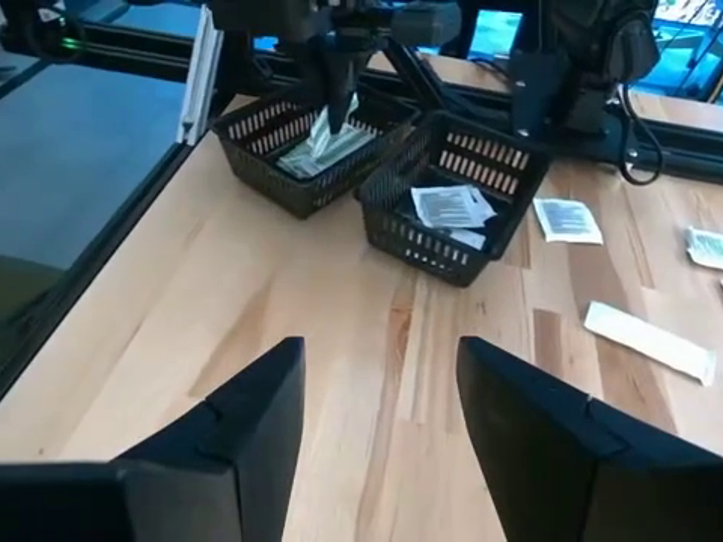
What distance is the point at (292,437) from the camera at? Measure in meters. 0.089 meters
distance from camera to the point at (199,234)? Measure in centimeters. 38.5 centimeters
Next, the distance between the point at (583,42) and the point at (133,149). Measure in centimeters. 168.9 centimeters
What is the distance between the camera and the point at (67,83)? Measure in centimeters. 203.2 centimeters
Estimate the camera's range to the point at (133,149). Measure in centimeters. 175.6 centimeters
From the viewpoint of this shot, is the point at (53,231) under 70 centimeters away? no
